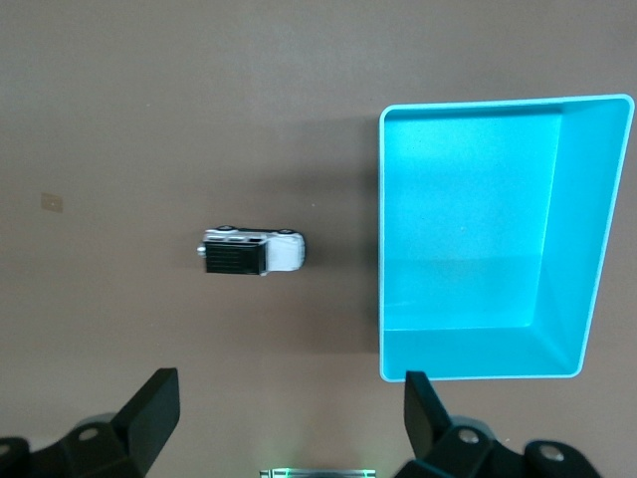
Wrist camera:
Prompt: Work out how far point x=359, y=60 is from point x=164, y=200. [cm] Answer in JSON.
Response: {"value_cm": 30.4}

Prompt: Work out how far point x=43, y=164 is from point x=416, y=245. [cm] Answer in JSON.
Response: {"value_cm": 50.3}

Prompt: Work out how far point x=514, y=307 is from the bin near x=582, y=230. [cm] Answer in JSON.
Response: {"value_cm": 15.3}

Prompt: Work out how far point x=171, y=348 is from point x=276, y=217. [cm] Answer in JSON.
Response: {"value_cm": 26.4}

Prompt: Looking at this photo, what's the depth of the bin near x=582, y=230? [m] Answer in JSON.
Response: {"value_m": 0.434}

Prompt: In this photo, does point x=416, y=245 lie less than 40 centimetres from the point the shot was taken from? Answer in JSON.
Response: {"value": false}

